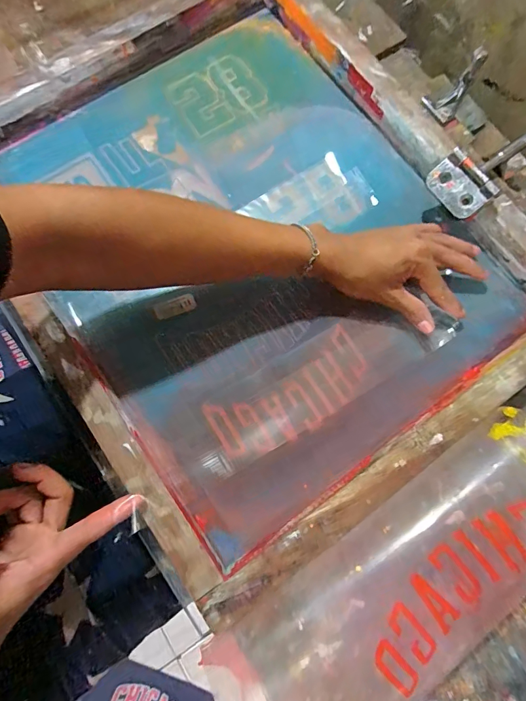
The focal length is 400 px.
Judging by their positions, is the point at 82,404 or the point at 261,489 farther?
the point at 261,489

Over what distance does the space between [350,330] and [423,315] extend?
0.07 metres

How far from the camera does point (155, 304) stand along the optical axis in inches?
15.74

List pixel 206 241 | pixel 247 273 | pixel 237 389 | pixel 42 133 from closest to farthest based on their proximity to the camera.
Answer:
pixel 206 241 < pixel 247 273 < pixel 237 389 < pixel 42 133

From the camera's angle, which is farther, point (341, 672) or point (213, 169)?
point (213, 169)

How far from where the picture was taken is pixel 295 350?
0.40 m

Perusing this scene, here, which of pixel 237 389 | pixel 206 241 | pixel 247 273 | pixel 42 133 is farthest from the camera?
pixel 42 133

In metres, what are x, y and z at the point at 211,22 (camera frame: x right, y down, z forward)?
(-0.063, -0.392, 0.484)

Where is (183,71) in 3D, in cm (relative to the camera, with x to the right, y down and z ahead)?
(-9.5, -32.9, 47.5)

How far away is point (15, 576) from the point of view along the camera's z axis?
0.908ft

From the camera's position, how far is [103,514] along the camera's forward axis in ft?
0.97

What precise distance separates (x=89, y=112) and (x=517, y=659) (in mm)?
692

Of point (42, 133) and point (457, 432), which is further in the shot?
point (42, 133)

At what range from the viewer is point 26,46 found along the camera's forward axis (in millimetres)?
477

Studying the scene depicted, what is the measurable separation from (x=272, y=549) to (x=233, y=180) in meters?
0.38

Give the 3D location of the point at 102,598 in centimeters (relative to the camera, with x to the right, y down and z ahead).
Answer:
(-15.7, 24.1, 37.8)

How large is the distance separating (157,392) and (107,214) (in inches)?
6.67

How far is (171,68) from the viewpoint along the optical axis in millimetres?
476

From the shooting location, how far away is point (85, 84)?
0.45 m

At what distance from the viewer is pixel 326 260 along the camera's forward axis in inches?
14.19

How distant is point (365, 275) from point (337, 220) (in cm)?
10.1

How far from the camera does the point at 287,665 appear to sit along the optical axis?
0.33 meters

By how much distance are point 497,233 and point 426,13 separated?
33.1 centimetres
